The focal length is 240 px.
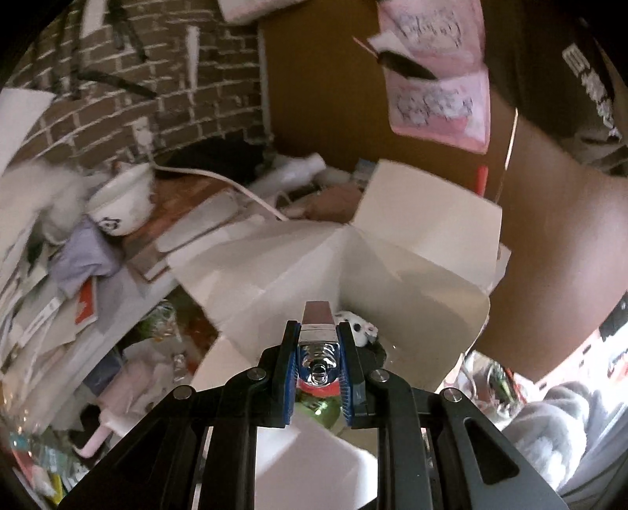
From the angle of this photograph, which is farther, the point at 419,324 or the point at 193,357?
the point at 193,357

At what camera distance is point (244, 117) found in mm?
581

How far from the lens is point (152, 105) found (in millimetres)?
369

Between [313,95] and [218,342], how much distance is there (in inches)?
21.81

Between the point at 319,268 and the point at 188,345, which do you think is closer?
the point at 319,268

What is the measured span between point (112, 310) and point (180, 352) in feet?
0.36

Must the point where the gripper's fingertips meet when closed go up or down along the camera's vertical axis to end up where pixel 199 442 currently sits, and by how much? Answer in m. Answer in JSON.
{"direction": "down", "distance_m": 0.022}

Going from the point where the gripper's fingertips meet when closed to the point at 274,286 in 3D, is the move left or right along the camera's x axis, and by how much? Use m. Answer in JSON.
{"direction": "left", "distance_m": 0.029}

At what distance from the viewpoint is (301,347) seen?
10.4cm

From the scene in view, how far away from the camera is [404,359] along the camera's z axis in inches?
10.70

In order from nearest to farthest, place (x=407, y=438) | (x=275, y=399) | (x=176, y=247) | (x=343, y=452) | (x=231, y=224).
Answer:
(x=407, y=438), (x=275, y=399), (x=343, y=452), (x=176, y=247), (x=231, y=224)

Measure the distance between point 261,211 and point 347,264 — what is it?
14.8cm

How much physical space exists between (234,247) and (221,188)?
4.27 inches

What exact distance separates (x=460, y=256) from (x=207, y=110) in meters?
0.65

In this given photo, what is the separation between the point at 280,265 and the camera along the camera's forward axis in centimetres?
19.4

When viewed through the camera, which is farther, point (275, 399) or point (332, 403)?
point (332, 403)

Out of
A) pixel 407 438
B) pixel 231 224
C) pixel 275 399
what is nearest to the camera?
pixel 407 438

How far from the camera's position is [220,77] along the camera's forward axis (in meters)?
0.46

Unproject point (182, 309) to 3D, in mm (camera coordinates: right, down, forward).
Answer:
(-193, 62, 315)

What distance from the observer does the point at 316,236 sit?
21.8 centimetres

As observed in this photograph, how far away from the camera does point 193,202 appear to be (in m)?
0.28

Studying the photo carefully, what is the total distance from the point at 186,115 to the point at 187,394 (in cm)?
63.3

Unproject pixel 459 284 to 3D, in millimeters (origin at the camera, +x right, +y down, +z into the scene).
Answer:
(126, 14, 182)

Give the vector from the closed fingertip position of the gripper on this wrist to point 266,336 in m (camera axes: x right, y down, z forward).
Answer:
(-0.039, 0.023, 0.065)

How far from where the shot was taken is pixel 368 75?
0.35 meters

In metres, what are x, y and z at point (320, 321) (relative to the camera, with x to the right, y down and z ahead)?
(0.003, 0.028, 0.122)

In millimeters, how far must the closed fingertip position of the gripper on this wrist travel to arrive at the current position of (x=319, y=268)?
96
